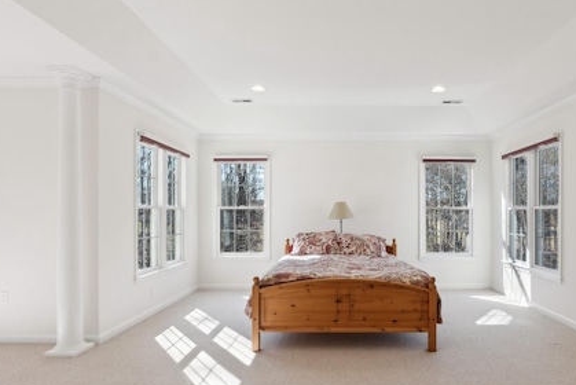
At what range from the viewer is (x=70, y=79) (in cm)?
391

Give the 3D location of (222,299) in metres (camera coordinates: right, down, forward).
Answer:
(-0.87, 1.45, 5.90)

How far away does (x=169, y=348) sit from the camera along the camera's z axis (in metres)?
3.85

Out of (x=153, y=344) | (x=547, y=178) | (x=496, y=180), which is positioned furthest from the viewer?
(x=496, y=180)

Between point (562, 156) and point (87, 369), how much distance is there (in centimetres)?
484

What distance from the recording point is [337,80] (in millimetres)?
4702

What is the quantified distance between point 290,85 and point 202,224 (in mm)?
2815

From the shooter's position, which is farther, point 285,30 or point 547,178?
point 547,178

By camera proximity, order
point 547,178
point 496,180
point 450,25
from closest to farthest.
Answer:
point 450,25
point 547,178
point 496,180

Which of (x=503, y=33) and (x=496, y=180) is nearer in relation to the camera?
(x=503, y=33)

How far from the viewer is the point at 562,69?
3590mm

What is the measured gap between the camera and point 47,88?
4170 mm

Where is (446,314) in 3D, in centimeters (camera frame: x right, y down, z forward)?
(185, 142, 476)

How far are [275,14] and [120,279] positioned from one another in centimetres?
290

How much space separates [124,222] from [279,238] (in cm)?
261

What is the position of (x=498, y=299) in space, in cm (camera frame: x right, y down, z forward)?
(288, 146, 550)

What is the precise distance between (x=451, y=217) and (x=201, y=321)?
4.01 m

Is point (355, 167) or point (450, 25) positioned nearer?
point (450, 25)

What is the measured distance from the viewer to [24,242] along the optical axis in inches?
162

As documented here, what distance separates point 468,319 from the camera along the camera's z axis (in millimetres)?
4498

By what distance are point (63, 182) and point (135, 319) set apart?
163 centimetres

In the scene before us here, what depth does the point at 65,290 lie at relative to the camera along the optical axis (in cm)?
385

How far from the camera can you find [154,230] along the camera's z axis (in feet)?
17.5
